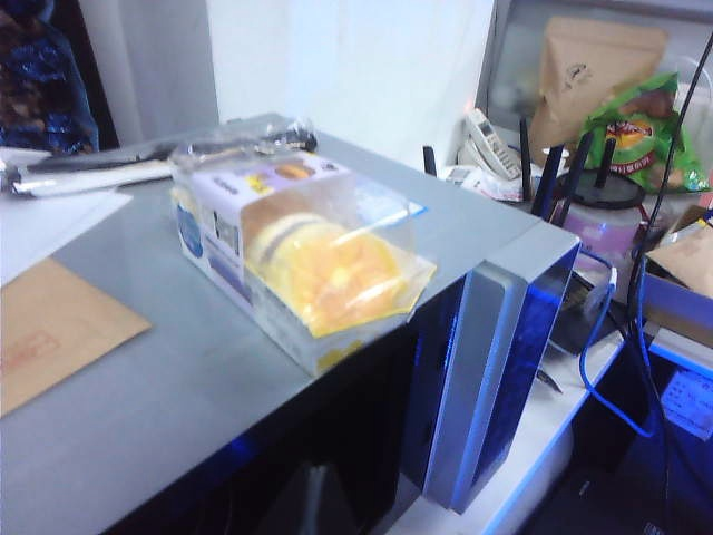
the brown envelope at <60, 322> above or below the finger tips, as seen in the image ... above
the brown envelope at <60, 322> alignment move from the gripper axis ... left: 13.0 centimeters; down: 5.3 centimeters
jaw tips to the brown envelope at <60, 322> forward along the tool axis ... 12.3 centimeters
